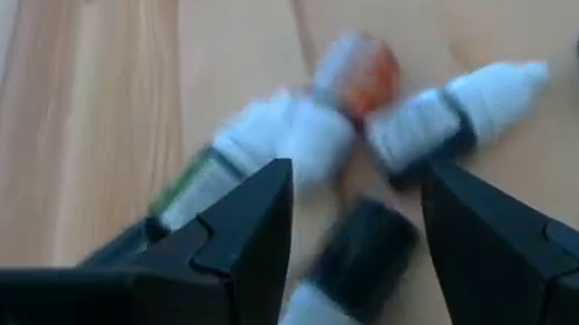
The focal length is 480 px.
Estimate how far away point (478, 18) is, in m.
0.146
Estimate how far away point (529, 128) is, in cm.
12.4
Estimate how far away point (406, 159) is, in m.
0.113
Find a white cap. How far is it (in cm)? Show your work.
Location: (493, 92)
Edge pixels: (488, 65), (520, 116)
Span in the image = √((520 − 488)² + (116 − 65)²) = 60 px
Real span ≈ 1.5 cm
Distance = focal length × real span / span in the image = 480 × 1.5 / 60 = 12.0 cm
